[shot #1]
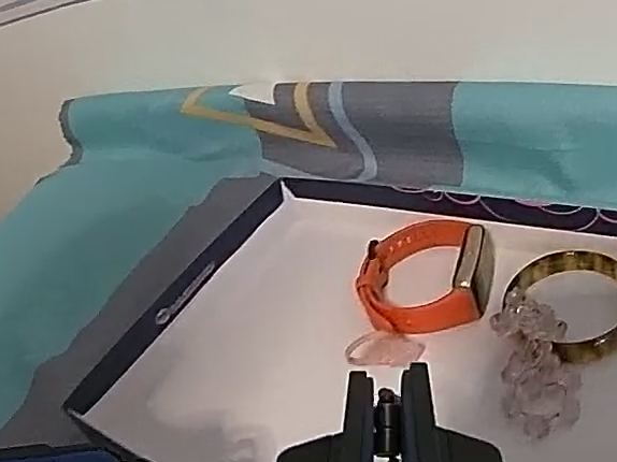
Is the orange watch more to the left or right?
right
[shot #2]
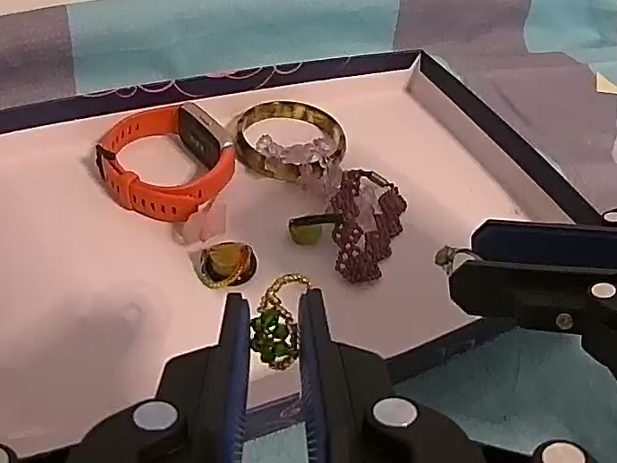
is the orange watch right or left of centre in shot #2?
left
